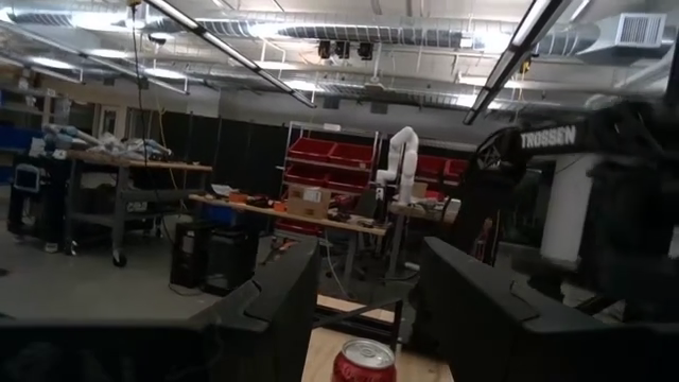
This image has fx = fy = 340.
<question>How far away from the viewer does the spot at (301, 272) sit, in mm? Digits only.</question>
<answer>79</answer>
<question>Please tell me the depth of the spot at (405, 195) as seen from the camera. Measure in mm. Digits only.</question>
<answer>2742</answer>
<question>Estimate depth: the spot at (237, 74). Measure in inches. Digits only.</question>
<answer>192.6</answer>
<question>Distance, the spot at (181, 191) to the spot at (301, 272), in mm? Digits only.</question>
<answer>4294</answer>
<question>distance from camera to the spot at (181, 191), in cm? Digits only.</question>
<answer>395.9</answer>
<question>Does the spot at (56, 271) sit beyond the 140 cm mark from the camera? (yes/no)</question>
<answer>Yes</answer>
